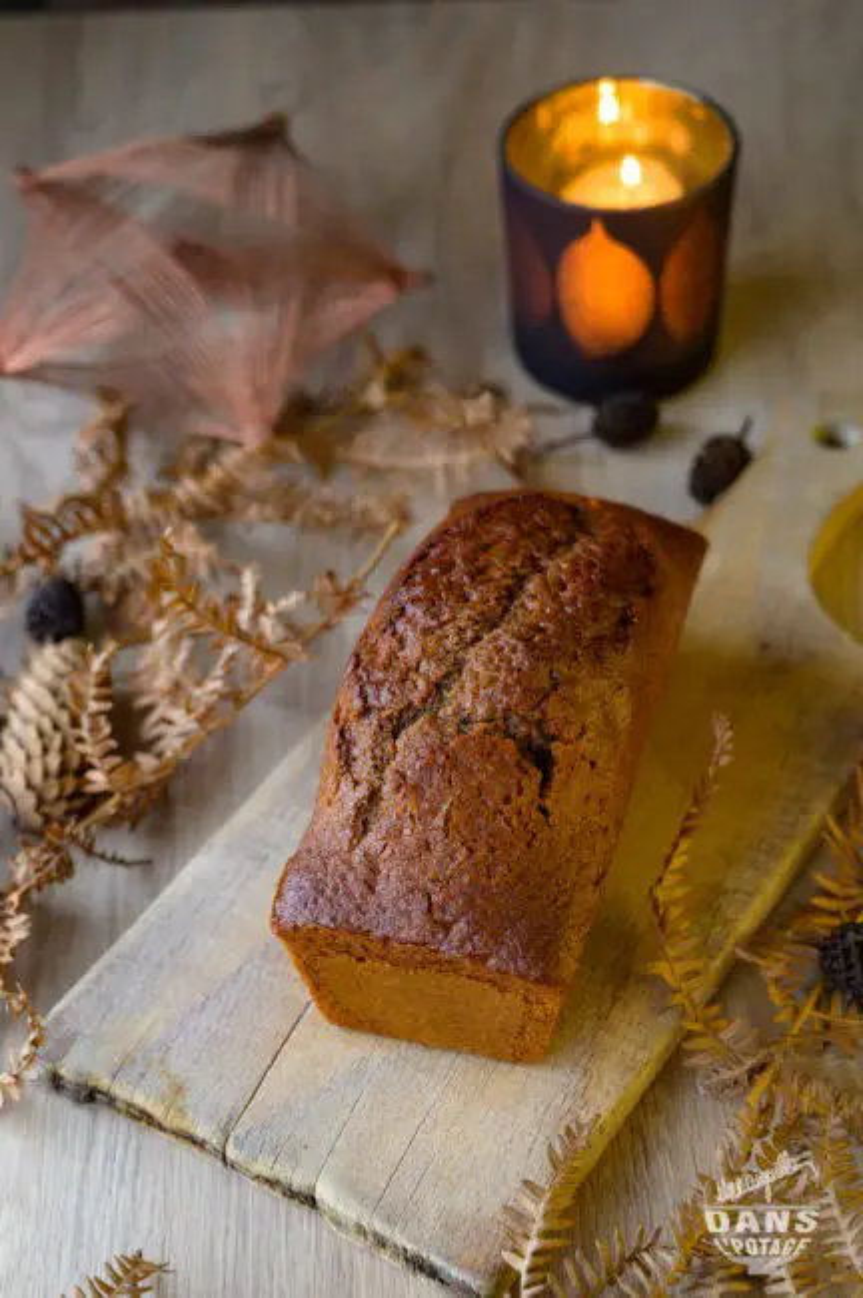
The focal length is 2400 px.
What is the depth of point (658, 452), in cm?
88.2
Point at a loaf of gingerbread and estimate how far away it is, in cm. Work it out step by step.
Pixel: (484, 769)
Opposite edges: (388, 1033), (584, 502)
Size in pixels = sqrt((584 - 388)^2 + (1033 - 502)^2) = 566 px
Real size: about 16.0 cm
Distance from the camera = focal length * real size / size in pixels = 2400 * 16.0 / 566 = 67.8 cm
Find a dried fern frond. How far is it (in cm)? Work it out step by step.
Pixel: (190, 677)
Opposite edges: (66, 829), (394, 530)
Size in pixels = sqrt((394 - 66)^2 + (829 - 530)^2) = 444 px
Real size: about 14.4 cm
Distance from the camera = focal length * real size / size in pixels = 2400 * 14.4 / 444 = 77.8 cm
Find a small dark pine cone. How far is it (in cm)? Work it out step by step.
Pixel: (720, 464)
Opposite edges: (696, 498), (750, 420)
Size in pixels = sqrt((750 - 696)^2 + (498 - 420)^2) = 95 px
Real size: about 3.4 cm
Distance from the camera = focal length * real size / size in pixels = 2400 * 3.4 / 95 = 85.9 cm
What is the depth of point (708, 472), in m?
0.850
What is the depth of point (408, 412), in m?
0.900
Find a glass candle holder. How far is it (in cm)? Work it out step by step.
Pixel: (616, 234)
Opposite edges: (608, 394), (624, 78)
Size in pixels = sqrt((624 - 608)^2 + (394 - 78)^2) = 316 px
Real size: about 11.6 cm
Distance from the camera = focal length * real size / size in pixels = 2400 * 11.6 / 316 = 88.1 cm
